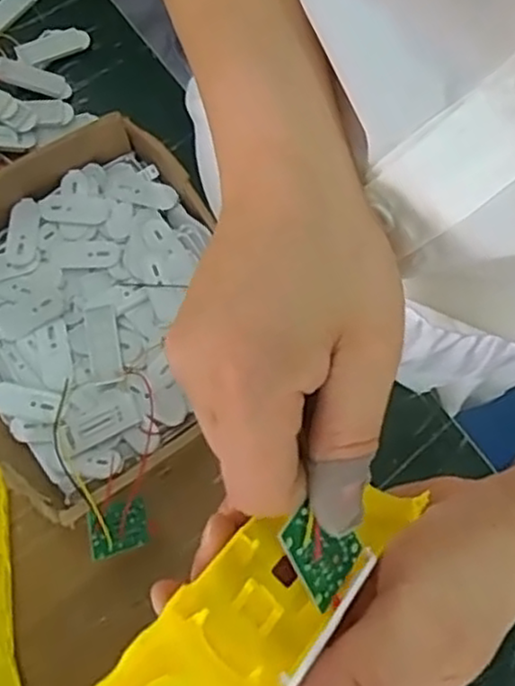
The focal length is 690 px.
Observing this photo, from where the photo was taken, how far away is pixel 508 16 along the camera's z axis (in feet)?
0.56

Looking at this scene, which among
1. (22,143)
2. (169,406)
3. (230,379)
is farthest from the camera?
(22,143)

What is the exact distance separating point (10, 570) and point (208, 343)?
1.062 feet

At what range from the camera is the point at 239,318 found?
0.20m

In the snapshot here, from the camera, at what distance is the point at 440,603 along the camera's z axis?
231 millimetres

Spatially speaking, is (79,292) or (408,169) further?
(79,292)

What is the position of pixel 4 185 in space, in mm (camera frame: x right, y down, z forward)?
(-171, -107, 451)

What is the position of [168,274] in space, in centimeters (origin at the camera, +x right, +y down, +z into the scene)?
(-6.0, -4.8, 46.1)

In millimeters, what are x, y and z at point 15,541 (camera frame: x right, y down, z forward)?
(-156, 122, 479)

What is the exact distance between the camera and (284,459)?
0.21 meters

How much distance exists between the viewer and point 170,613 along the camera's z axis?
9.16 inches

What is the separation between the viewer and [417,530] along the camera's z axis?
0.25 meters

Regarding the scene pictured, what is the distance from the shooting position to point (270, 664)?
23.9 centimetres

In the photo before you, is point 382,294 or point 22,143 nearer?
point 382,294

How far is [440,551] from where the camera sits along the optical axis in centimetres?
24.1

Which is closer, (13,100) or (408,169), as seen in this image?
(408,169)

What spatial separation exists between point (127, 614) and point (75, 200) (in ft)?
0.89

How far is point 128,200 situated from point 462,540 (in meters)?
0.33

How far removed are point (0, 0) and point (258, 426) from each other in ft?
1.65

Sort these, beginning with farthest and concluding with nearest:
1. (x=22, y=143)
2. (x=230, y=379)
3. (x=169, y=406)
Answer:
(x=22, y=143) → (x=169, y=406) → (x=230, y=379)

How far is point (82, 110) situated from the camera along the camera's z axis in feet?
1.71

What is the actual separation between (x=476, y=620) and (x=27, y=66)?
483 mm

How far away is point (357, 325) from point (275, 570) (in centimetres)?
10.1
